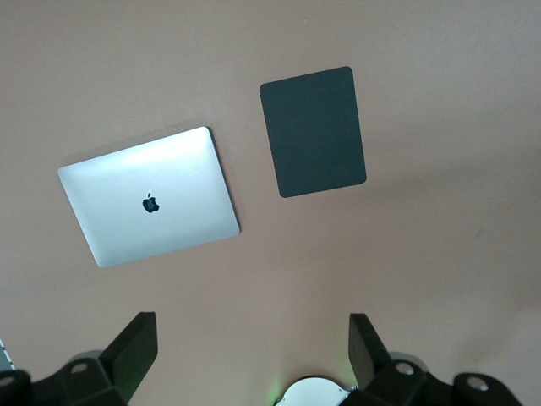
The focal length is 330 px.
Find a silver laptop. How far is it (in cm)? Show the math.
Position in the image: (149, 199)
Opposite edges: (133, 147), (163, 252)
Apparent size = sqrt((163 - 133)^2 + (252 - 147)^2) = 109 px
Physical size ≈ 21.0 cm
Distance = focal length * physical size / apparent size = 330 * 21.0 / 109 = 63.6 cm
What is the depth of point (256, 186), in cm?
62.2
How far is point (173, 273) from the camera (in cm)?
67.3
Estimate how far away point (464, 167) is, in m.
0.602
